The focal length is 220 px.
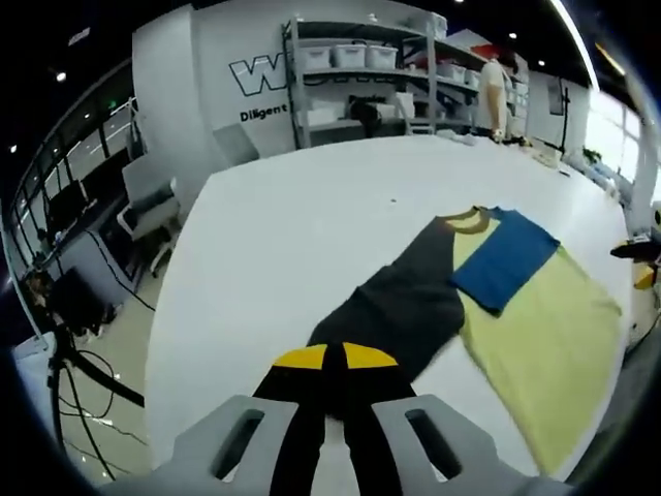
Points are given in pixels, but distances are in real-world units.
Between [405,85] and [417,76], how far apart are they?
2.019ft

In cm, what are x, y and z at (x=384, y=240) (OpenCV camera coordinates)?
(7.8, -1.3, 34.4)

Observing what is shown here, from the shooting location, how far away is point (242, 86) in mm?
1706

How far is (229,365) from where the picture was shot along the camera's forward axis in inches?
7.86

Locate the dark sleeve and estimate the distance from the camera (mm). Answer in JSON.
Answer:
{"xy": [398, 310], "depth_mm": 234}

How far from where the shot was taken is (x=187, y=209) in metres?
1.915

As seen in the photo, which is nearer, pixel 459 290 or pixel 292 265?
pixel 459 290

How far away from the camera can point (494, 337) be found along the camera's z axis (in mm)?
188

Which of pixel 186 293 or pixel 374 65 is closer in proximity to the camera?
pixel 186 293

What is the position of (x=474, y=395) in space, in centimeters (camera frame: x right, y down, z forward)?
(13.7, 14.4, 14.7)

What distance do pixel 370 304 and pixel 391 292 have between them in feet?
0.101

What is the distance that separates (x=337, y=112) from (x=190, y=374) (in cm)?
243.7

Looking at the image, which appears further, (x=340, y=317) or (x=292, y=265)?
(x=292, y=265)

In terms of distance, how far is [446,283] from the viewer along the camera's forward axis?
0.255 m

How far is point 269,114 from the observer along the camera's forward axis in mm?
2019

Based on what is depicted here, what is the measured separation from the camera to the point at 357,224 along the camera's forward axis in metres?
0.385

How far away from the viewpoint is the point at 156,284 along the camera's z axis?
4.481 ft

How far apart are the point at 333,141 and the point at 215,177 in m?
1.845
